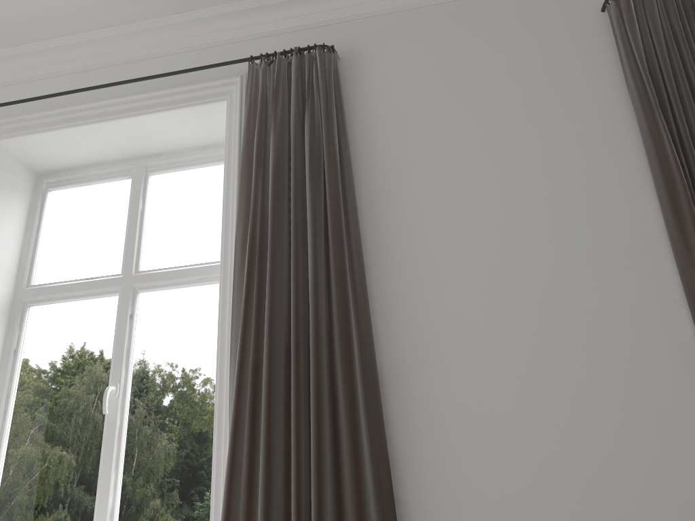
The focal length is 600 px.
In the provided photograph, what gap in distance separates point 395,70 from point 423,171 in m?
0.49

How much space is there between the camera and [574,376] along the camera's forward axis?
1828 mm

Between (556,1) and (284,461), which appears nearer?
(284,461)

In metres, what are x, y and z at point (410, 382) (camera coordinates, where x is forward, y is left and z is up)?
(1.92, -0.20, -0.39)

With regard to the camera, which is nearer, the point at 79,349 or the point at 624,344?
the point at 624,344

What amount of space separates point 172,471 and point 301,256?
1020mm

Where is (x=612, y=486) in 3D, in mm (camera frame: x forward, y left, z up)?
(1693, -745, -637)

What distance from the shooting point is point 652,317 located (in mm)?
1852

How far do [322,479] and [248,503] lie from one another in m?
0.27

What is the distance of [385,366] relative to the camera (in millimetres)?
1953

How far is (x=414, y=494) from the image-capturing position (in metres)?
1.79

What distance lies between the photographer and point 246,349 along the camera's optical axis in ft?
6.29

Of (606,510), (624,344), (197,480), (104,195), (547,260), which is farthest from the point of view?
(104,195)

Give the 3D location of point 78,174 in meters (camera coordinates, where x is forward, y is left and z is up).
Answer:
(2.95, 1.32, 0.42)

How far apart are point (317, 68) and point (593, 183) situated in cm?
113

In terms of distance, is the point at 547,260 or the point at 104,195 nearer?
the point at 547,260

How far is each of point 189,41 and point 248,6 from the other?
31cm

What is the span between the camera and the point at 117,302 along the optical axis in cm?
266

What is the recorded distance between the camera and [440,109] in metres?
2.30

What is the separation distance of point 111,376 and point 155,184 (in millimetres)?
931

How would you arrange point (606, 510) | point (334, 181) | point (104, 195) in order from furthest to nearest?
point (104, 195), point (334, 181), point (606, 510)

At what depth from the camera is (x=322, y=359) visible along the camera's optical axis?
6.03ft

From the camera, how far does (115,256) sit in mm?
2764
